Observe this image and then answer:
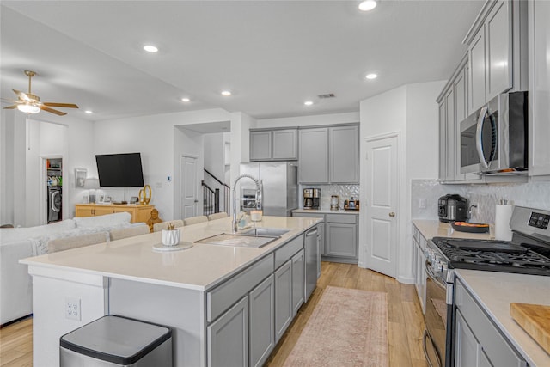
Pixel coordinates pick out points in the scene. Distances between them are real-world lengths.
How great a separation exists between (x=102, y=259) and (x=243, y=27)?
2118mm

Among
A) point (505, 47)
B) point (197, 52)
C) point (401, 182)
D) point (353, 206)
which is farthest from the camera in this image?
point (353, 206)

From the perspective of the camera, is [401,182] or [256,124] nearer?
[401,182]

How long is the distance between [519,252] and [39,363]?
3.00 metres

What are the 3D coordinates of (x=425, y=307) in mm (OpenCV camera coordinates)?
(1189, 975, 2293)

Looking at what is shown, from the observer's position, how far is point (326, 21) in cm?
243

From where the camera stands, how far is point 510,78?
1.50m

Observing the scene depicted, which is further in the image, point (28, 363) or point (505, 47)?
point (28, 363)

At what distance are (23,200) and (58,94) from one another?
86.9 inches

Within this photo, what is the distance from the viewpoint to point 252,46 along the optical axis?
2889mm

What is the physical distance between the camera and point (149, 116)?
21.8ft

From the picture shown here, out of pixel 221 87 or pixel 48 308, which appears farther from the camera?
pixel 221 87

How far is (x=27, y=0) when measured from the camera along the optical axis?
6.86 feet

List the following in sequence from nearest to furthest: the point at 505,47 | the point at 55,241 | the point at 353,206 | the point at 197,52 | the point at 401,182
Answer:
1. the point at 505,47
2. the point at 55,241
3. the point at 197,52
4. the point at 401,182
5. the point at 353,206

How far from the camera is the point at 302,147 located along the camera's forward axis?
5570 millimetres

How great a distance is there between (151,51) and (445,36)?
2.82m

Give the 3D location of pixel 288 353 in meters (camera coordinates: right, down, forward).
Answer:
(0.10, 1.34, 2.29)

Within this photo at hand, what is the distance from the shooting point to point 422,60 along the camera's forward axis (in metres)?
3.18

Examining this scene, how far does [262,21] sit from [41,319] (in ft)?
8.64

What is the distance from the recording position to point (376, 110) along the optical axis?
445 centimetres

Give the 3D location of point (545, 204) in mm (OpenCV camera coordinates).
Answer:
(1697, 130, 1827)

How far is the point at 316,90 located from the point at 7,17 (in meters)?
3.47

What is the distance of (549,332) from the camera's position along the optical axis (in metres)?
0.77
